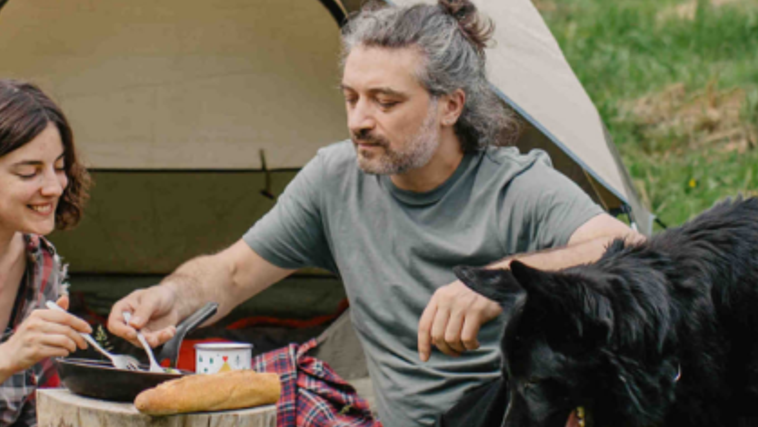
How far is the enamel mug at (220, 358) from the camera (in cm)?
241.2
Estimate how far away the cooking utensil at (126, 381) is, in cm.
205.7
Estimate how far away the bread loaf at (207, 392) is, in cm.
196.6
